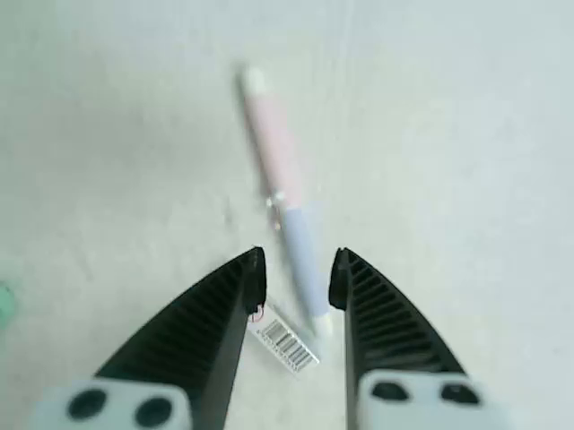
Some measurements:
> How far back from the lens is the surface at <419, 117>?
0.211 metres
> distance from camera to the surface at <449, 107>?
0.213 metres
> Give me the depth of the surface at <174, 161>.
0.203 metres
